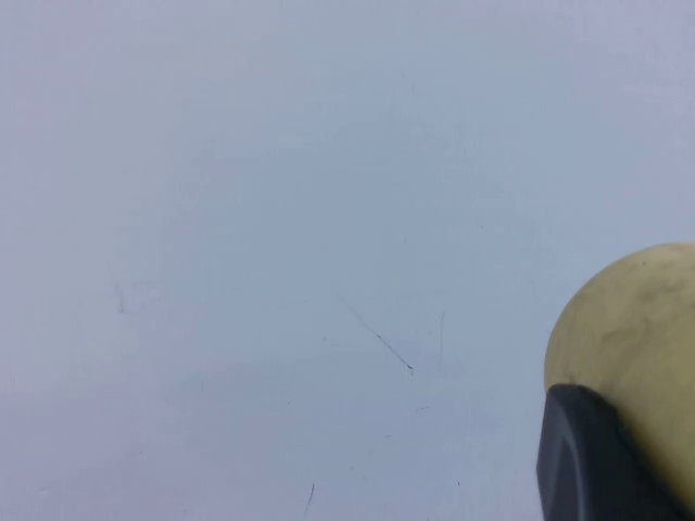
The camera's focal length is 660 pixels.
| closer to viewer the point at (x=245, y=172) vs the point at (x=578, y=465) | The point at (x=578, y=465). |
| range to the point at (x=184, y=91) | 36.6cm. |
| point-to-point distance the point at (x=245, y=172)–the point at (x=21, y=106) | 12.7cm. |
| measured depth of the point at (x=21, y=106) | 36.3cm. |
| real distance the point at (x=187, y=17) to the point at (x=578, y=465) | 34.4cm. |
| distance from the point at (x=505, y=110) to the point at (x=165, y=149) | 18.9cm. |
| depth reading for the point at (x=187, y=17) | 36.7cm. |
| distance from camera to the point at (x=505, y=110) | 36.7cm. |
